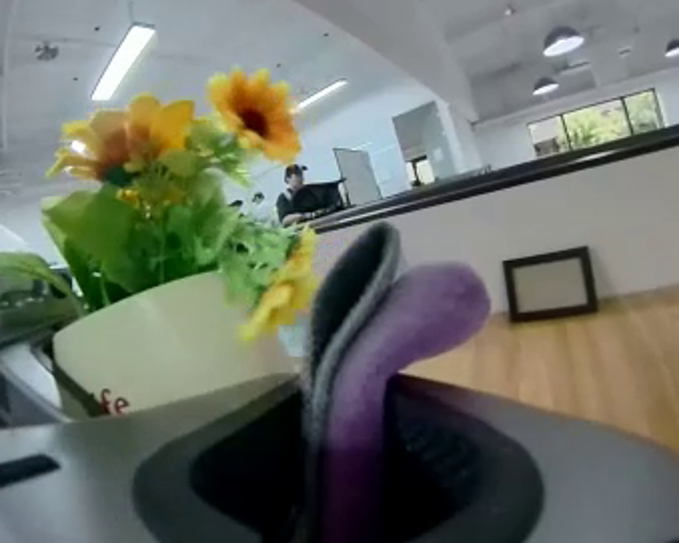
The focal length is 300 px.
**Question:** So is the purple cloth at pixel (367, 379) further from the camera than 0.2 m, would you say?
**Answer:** no

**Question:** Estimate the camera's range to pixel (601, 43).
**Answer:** 3.41 m

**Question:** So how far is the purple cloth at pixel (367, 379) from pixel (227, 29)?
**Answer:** 4.16 m

